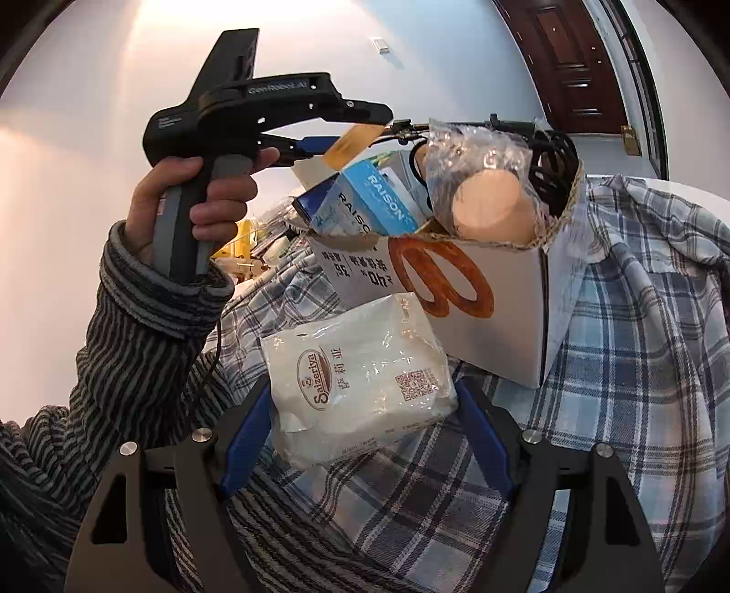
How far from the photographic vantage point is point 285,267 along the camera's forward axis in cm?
44.5

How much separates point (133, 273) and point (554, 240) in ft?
0.750

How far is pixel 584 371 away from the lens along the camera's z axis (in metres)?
0.129

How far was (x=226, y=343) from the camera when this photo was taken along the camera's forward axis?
0.378m

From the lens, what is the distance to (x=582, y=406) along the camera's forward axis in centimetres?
11.5

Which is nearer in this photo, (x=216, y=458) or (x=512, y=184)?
(x=216, y=458)

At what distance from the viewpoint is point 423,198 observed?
19.1 centimetres

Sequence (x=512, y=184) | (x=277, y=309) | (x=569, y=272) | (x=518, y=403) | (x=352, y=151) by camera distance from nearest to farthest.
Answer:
(x=512, y=184) → (x=569, y=272) → (x=518, y=403) → (x=352, y=151) → (x=277, y=309)

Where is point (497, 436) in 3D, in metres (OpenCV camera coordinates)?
(0.041, 0.040, 0.072)

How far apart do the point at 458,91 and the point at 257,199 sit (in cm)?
146.7

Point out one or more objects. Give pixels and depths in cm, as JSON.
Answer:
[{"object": "full cardboard box", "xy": [497, 292], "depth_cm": 11.3}, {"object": "white packet", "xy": [359, 379], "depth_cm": 10.5}]

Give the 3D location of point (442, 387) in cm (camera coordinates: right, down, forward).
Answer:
(3.1, 3.2, 10.3)

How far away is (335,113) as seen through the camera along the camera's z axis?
0.519ft

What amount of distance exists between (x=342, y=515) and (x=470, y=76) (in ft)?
7.379

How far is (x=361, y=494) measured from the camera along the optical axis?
134 mm

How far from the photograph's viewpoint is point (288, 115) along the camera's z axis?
0.469 feet

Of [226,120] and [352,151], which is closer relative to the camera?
[226,120]

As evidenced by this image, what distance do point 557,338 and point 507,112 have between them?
259.9 cm
